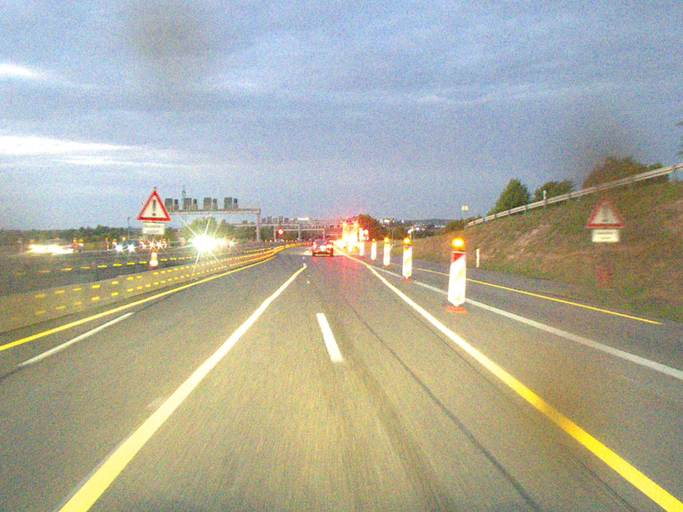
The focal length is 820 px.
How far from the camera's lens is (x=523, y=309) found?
17977 millimetres

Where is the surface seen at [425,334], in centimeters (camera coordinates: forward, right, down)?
(1311, 133, 119)

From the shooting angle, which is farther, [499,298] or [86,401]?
[499,298]

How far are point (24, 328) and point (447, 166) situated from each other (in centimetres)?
932

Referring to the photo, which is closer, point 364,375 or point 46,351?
point 364,375

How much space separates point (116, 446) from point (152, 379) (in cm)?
281

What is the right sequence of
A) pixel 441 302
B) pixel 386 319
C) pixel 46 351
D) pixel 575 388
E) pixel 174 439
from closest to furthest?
pixel 174 439 → pixel 575 388 → pixel 46 351 → pixel 386 319 → pixel 441 302

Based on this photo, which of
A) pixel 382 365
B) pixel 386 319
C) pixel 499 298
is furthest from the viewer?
pixel 499 298

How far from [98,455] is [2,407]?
202cm

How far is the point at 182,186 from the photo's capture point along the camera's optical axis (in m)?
27.4

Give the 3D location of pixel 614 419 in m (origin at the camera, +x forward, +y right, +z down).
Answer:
(7.04, 2.32, 1.32)

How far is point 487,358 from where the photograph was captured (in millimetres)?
10620

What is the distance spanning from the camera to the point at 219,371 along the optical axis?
30.6ft

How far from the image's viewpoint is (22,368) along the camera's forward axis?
9524 millimetres

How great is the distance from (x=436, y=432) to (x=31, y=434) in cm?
310

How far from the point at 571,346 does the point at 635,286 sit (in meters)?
15.5

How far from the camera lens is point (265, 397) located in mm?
7839

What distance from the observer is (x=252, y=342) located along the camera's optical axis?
12.0 m

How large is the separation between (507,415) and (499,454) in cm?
131

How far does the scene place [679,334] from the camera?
533 inches

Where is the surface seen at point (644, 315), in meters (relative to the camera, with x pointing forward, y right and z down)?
(16.90, 6.21, 1.16)

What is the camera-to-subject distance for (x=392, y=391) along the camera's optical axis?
27.2 ft

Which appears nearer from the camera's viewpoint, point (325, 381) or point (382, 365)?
point (325, 381)
